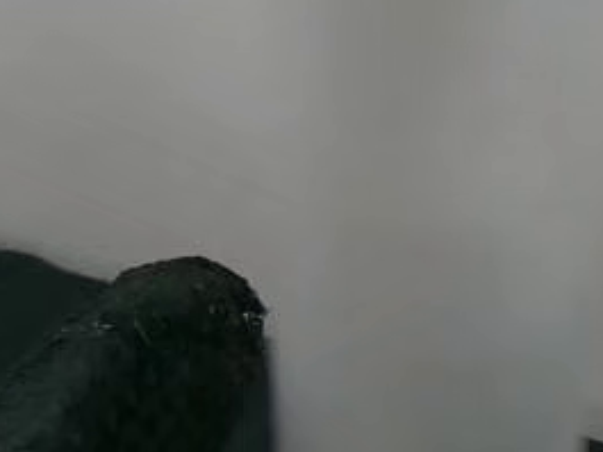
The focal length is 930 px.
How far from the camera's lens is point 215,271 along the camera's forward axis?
0.098 m

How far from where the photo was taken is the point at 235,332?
0.096 meters

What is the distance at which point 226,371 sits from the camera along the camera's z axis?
92mm

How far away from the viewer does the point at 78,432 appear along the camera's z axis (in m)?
0.069

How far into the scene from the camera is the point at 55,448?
0.067 metres

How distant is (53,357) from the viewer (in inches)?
3.10
